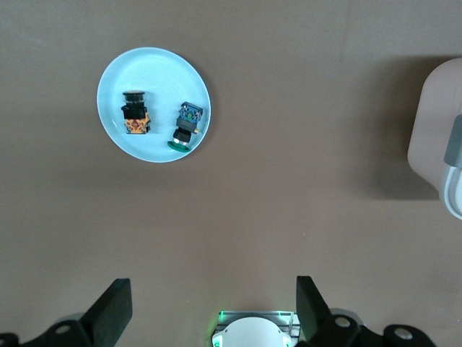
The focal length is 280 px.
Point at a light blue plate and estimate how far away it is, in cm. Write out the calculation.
Location: (156, 71)
Opposite edges: (97, 105), (210, 105)
Size in the image = 210 − 97 = 113 px
Actual size ≈ 18.3 cm
Depth = focal length × actual size / size in the image = 280 × 18.3 / 113 = 45.3 cm
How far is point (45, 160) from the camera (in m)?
0.501
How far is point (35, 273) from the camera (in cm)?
59.6
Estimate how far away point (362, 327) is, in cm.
10.3
